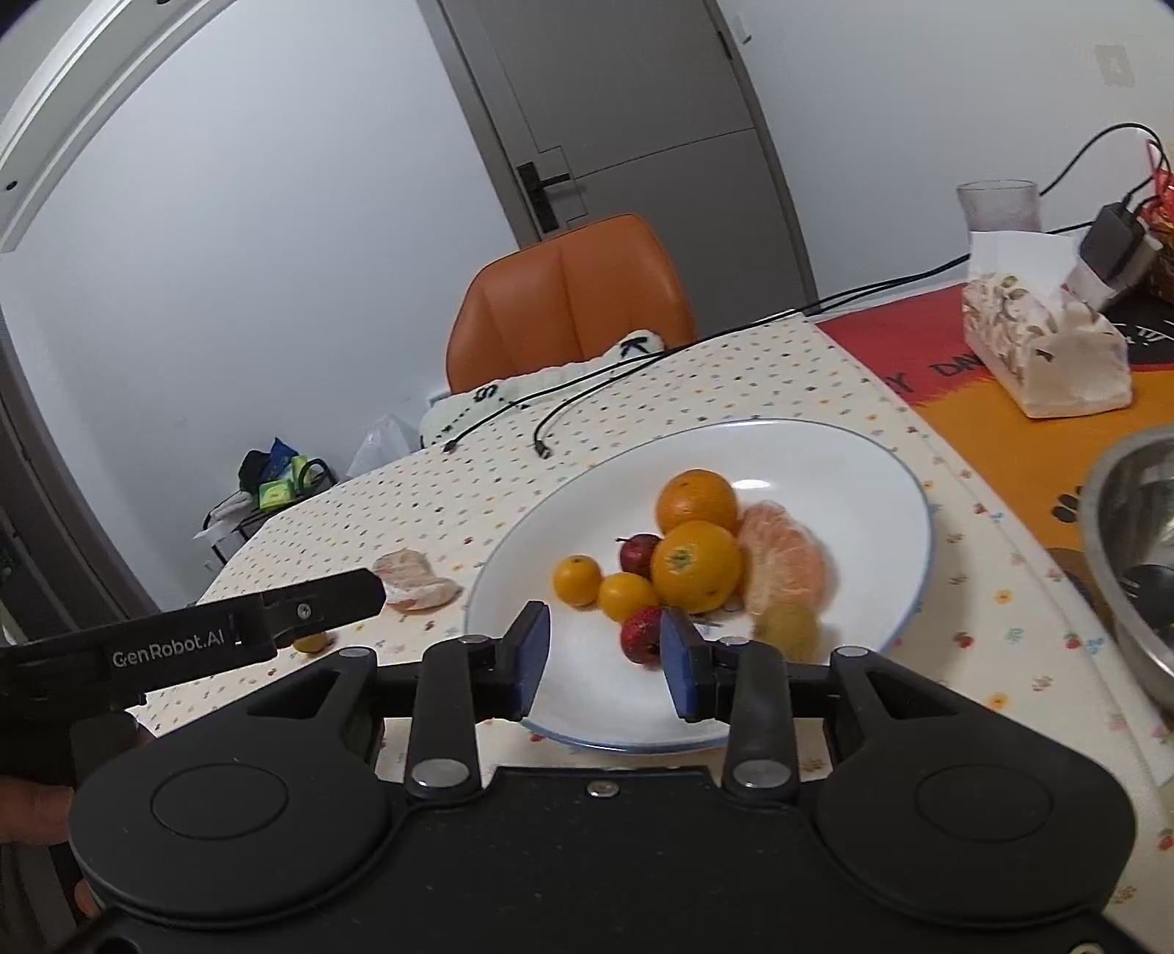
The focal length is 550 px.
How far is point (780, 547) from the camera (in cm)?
22.3
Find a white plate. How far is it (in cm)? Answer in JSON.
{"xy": [837, 481], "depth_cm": 24.6}
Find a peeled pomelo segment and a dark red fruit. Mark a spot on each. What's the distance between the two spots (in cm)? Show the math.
Peeled pomelo segment: pixel (784, 561), depth ≈ 21.6 cm
Dark red fruit: pixel (642, 627), depth ≈ 21.3 cm
Offset in the image plane ≈ 6.4 cm
Depth offset = 21.6 − 21.3 = 0.3 cm
Total distance = √(offset in the image plane² + depth offset²) = √(6.4² + 0.3²) = 6.4 cm
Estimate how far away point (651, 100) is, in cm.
139.3
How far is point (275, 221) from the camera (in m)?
1.49
